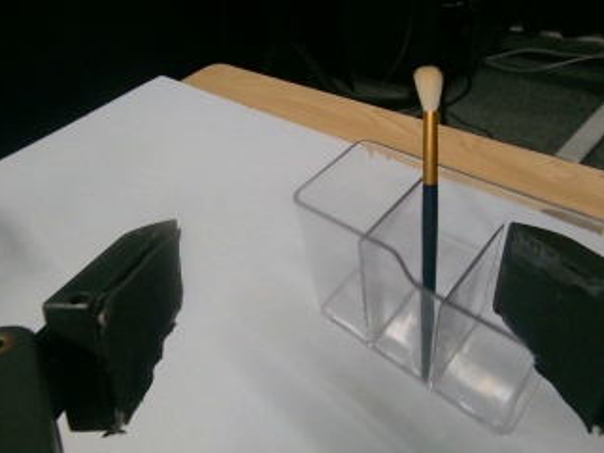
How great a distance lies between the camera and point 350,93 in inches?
63.77

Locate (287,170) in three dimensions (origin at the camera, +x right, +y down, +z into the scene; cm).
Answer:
(-1.4, -5.3, 39.0)

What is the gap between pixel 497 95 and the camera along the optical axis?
1557 millimetres

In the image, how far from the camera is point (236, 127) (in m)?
0.46

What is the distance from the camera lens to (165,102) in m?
0.53

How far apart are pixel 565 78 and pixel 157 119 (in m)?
1.65

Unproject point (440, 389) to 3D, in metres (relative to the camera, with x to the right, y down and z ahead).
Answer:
(0.074, 0.088, 0.220)

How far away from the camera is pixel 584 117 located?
138.0 cm

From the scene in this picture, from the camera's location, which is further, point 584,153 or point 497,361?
point 584,153

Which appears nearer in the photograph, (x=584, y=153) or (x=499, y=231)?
(x=499, y=231)

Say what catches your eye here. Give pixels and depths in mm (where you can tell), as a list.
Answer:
- clear organizer [453,312]
- makeup brush [429,189]: 204 mm

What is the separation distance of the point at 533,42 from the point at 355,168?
2.01 m

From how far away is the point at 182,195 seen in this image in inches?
15.28

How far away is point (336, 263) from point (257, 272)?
10.8 centimetres

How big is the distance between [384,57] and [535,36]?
2.735 ft

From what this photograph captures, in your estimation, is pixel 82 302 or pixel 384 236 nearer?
pixel 82 302

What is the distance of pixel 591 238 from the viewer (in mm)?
168

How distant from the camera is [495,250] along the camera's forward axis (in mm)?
201
